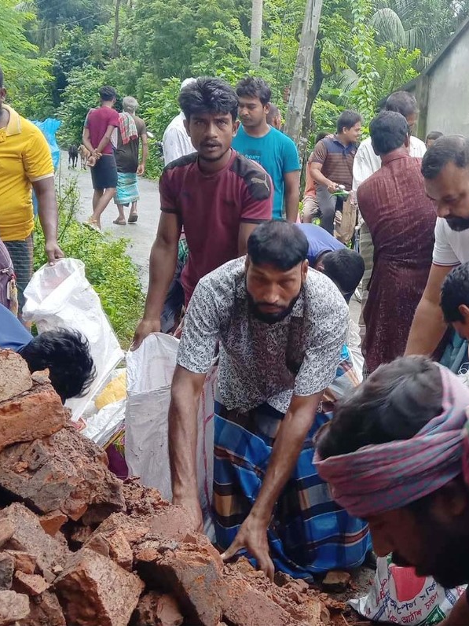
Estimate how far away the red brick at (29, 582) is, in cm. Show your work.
Edges: (13, 579), (49, 587)
Physical span ≈ 9.6 cm
Span in pixels = √((49 − 13)² + (587 − 579)²) = 37 px
Focal length ≈ 860 px
Depth = focal length × physical span ÷ span in pixels = 860 × 9.6 ÷ 37 = 223.1 cm
